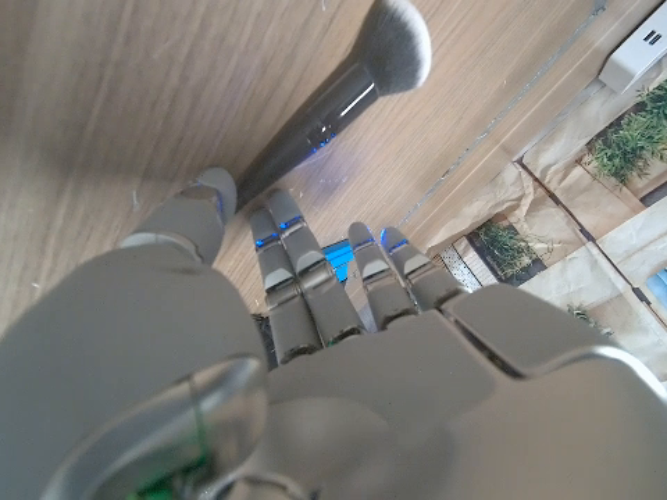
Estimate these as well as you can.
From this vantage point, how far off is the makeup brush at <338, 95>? 5.4 in
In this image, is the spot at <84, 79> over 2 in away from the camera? Yes
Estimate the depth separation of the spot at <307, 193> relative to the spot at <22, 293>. 3.0 in
